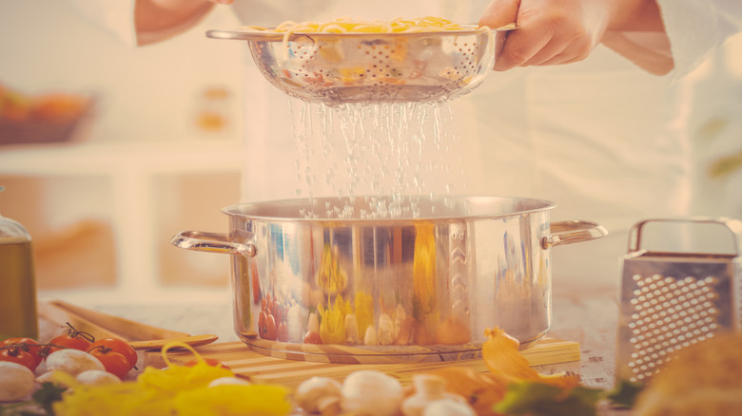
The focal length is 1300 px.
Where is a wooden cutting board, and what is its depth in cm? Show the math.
Pixel: (326, 368)
Opposite edges: (147, 365), (577, 357)
Span in pixels = √((577 − 147)² + (365 − 357)²) = 430 px
Physical span ≈ 31.9 cm
Distance from the camera = focal length × physical span / span in pixels = 1300 × 31.9 / 430 = 96.4 cm
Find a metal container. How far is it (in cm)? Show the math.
Pixel: (388, 276)
Opposite edges: (179, 246), (605, 231)
Span in pixels = √((605 − 179)² + (246 − 231)²) = 426 px
Physical span ≈ 30.5 cm
Distance from the camera = focal length × physical span / span in pixels = 1300 × 30.5 / 426 = 93.1 cm
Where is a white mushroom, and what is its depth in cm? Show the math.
Pixel: (72, 362)
Opposite edges: (47, 360), (102, 364)
Span in pixels = √((102 − 47)² + (364 − 360)²) = 55 px
Physical span ≈ 3.9 cm
Distance from the camera = focal length × physical span / span in pixels = 1300 × 3.9 / 55 = 92.2 cm
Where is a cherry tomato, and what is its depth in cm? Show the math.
Pixel: (118, 349)
Opposite edges: (96, 340), (136, 357)
Span in pixels = √((136 − 96)² + (357 − 340)²) = 43 px
Physical span ≈ 3.3 cm
Distance from the camera = focal length × physical span / span in pixels = 1300 × 3.3 / 43 = 99.8 cm
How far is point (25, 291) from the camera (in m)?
1.047
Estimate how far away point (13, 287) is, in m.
1.042
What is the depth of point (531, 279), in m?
0.951
